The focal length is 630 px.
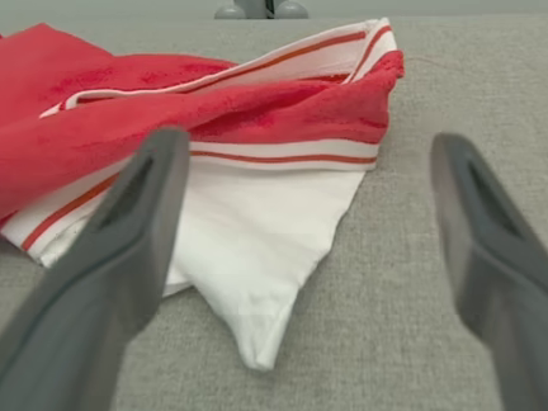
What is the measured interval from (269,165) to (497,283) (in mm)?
184

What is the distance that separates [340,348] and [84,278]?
136mm

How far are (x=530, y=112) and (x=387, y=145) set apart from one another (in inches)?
2.97

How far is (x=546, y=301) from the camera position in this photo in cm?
7.5

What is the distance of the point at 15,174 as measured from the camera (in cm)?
22.8

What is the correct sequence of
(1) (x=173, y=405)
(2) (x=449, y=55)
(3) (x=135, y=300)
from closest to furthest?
(3) (x=135, y=300)
(1) (x=173, y=405)
(2) (x=449, y=55)

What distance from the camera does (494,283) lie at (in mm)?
81

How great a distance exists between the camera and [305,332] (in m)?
0.21

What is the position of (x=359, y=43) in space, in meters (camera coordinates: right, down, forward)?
(0.036, -0.069, 0.257)

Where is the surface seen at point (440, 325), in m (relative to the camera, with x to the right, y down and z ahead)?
(0.054, 0.039, 0.207)

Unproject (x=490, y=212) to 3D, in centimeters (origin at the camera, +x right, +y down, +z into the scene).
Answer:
(3.1, 0.1, 9.0)

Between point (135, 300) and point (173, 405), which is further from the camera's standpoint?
point (173, 405)

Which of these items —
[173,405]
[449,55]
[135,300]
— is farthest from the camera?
[449,55]

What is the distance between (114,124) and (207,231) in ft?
0.18

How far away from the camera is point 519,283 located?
0.257 feet

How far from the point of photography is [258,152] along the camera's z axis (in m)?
0.25

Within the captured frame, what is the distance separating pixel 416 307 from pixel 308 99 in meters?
0.09

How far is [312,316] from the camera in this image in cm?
21.4

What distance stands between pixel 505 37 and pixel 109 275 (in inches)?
13.49

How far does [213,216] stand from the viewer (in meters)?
0.23

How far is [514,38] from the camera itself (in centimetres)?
35.8

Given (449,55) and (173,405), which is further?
(449,55)
